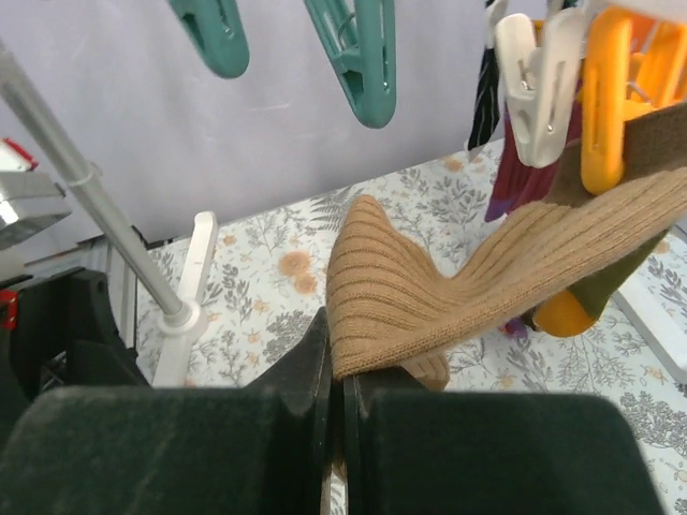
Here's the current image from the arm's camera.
Work out how much farther the spot at pixel [163, 256] lies from the camera than the spot at pixel [73, 93] does. In inches, please. Just the number.
=> 5.1
Find the depth of the spot at pixel [335, 354]. In inches, please. Just the number.
=> 3.8
Which is closer to where the photo was taken from, the spot at pixel [377, 295] or the spot at pixel [93, 264]?
=> spot at pixel [377, 295]
Is the spot at pixel [33, 390] or the spot at pixel [266, 63] the nearer one?
=> spot at pixel [33, 390]
Not the pixel distance, the real one: how far is the spot at pixel [266, 63] from the spot at pixel [377, 295], in inches? Just the number.
=> 20.4
